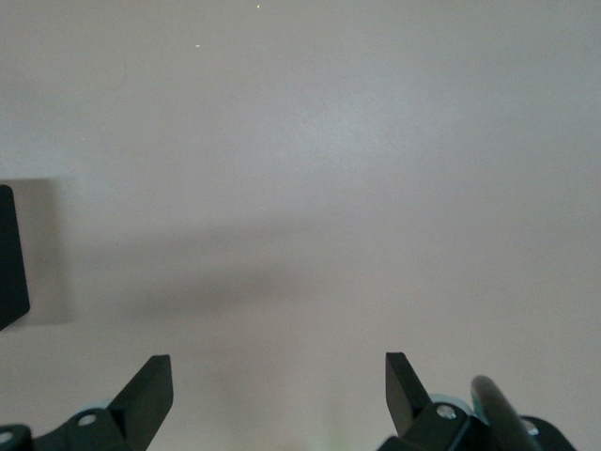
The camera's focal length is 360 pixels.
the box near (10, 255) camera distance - 22.8 inches
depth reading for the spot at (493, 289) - 25.3 inches
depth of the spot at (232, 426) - 26.2 inches
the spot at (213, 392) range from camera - 25.8 inches
